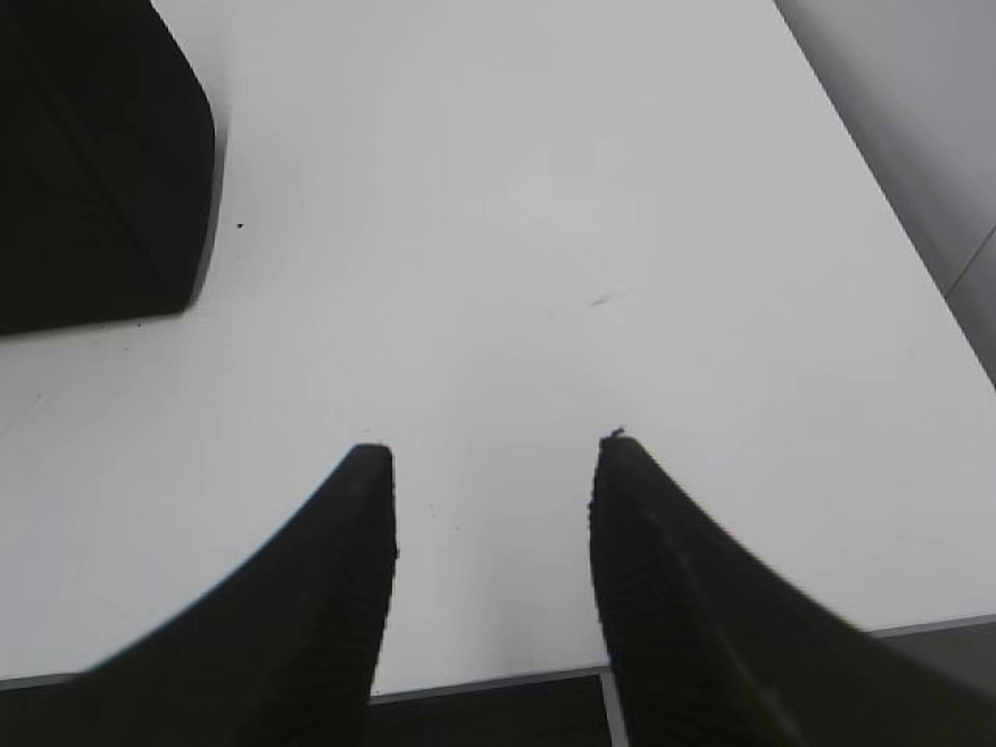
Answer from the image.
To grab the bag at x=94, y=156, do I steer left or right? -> Left.
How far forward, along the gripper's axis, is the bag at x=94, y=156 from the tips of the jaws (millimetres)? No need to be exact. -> Roughly 195 mm.
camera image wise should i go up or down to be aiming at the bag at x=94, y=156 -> Up.
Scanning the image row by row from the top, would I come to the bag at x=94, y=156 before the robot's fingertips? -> Yes.
